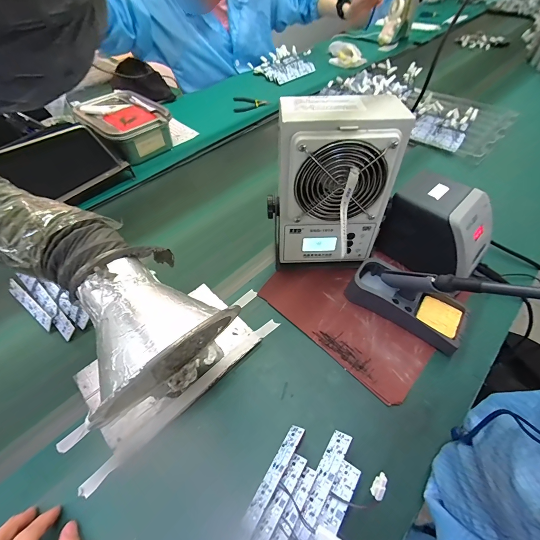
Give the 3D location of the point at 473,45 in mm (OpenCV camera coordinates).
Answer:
(967, -1068, 1399)

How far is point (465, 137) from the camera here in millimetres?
768

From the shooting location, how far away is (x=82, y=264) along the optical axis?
0.294 m

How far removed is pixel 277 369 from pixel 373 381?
12.9cm

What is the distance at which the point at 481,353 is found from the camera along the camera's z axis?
41.2cm

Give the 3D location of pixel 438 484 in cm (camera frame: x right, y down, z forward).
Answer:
(17.0, 21.6, 29.7)

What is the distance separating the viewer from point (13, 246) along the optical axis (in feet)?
0.959

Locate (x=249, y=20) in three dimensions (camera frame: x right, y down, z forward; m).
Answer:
(-0.080, -0.953, 1.125)

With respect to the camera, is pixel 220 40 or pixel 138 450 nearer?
pixel 138 450

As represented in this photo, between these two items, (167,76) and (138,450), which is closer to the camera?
(138,450)

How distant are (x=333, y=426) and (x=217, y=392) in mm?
151

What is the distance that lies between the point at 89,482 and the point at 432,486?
37.2cm

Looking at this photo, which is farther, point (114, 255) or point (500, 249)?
point (500, 249)

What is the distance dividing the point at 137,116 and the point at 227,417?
0.703m

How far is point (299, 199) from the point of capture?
39.4 cm

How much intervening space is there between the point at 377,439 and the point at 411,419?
0.053m

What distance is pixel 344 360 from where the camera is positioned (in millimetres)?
411

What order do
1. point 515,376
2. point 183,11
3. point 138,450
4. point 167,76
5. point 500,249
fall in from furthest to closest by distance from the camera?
point 167,76 > point 183,11 > point 515,376 > point 500,249 > point 138,450

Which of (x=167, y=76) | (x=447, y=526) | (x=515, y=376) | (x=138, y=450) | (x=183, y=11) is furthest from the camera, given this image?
(x=167, y=76)

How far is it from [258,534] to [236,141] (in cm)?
81.7

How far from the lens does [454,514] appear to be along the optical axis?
26.3 centimetres

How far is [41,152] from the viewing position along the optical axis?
54.1 cm

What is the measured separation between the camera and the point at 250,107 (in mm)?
934
